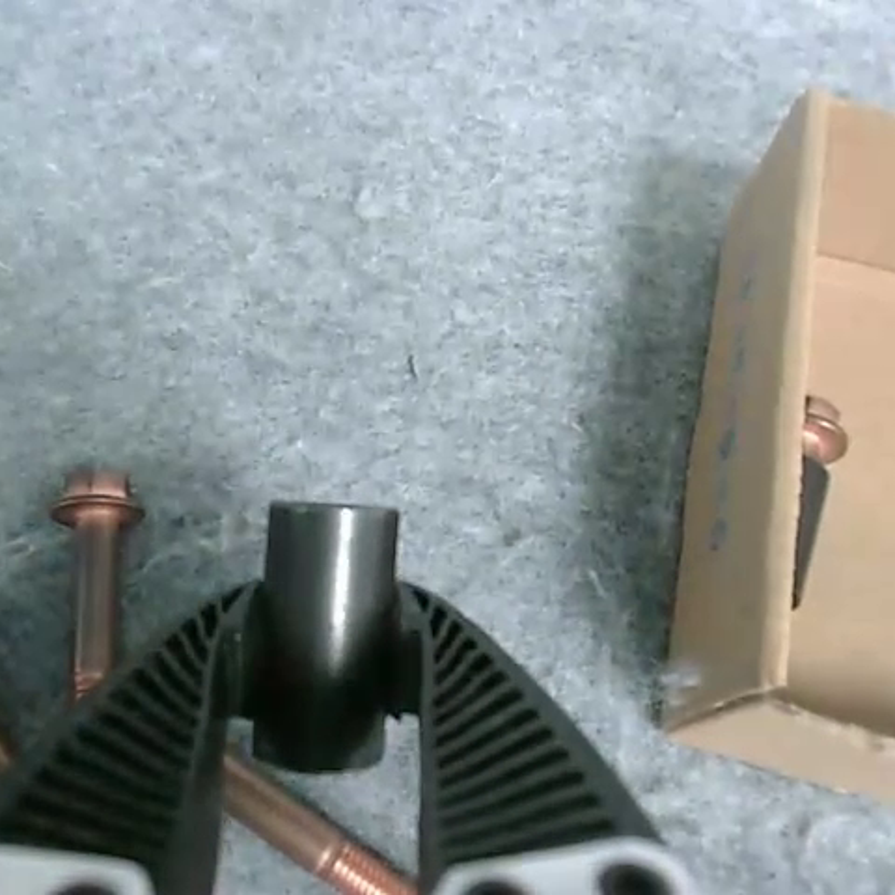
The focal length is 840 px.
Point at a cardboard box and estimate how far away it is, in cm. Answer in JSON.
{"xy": [821, 690], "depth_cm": 18.3}
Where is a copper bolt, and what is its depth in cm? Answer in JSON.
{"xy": [302, 834], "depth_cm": 16.0}
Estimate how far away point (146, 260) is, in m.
0.232
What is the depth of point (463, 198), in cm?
24.6
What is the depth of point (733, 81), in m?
0.273
